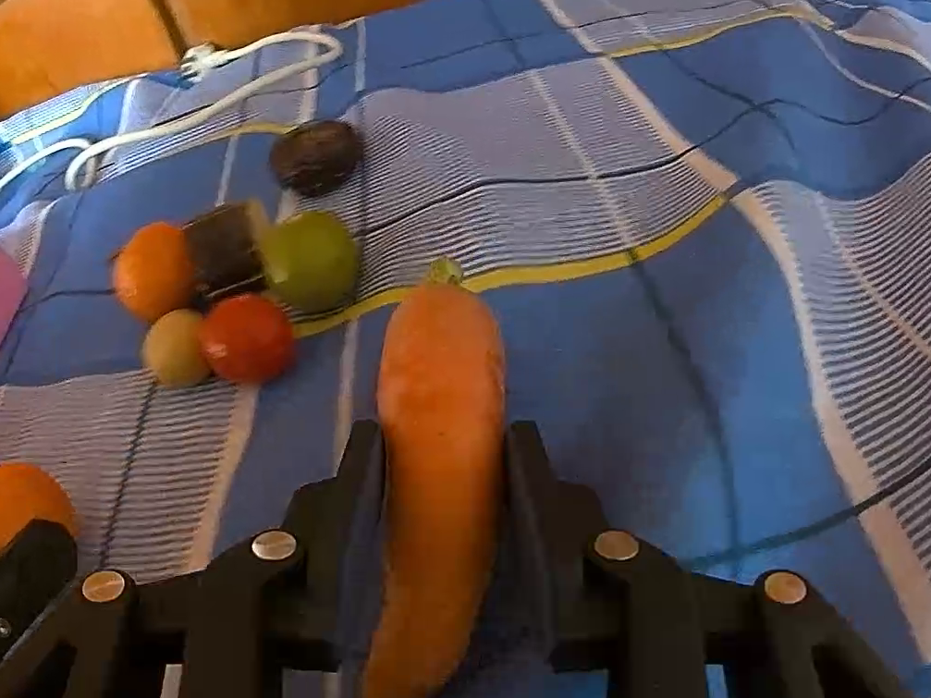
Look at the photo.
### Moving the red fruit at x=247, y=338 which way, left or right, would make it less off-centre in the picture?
Right

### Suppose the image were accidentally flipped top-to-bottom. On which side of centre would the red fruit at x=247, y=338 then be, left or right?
Left

